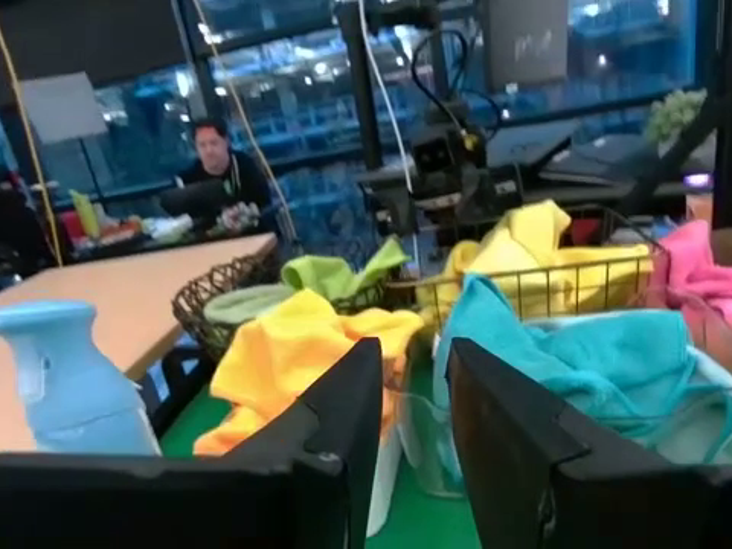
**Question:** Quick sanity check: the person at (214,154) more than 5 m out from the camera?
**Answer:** no

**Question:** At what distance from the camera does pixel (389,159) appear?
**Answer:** ~1.28 m

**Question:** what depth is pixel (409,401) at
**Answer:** ~0.38 m

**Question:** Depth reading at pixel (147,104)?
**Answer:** ~3.42 m

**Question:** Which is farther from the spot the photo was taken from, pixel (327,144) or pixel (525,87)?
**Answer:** pixel (327,144)

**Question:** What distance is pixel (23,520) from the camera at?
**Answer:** ~0.04 m

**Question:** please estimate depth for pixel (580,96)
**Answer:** ~3.22 m

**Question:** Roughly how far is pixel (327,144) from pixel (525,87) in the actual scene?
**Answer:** ~2.52 m

